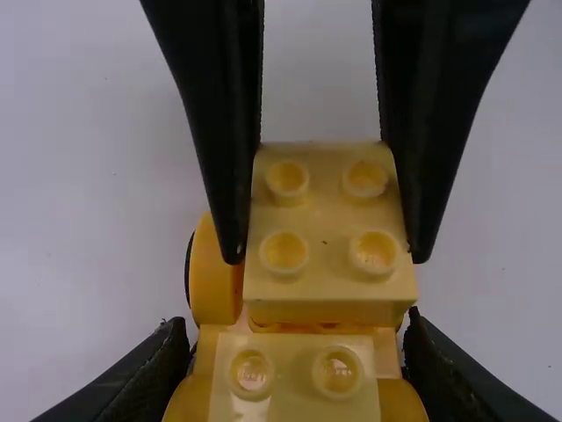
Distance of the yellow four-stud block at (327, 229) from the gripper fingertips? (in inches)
My estimate: 1.6in.

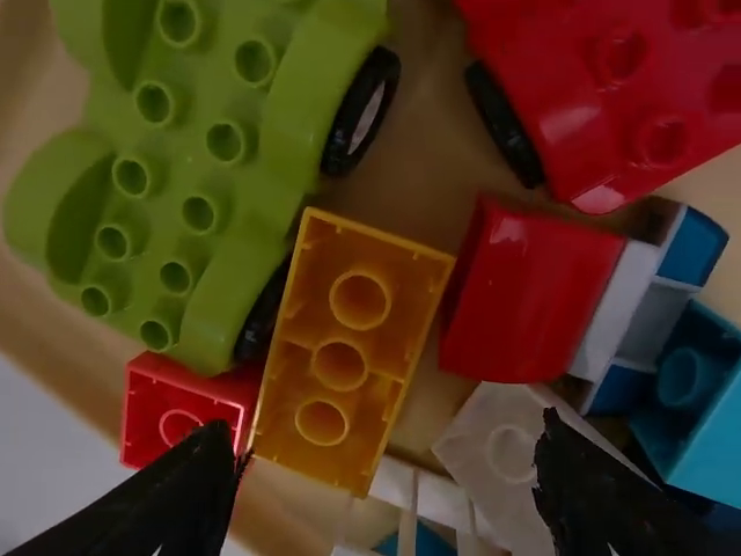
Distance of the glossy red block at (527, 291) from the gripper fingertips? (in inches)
My estimate: 1.7in.

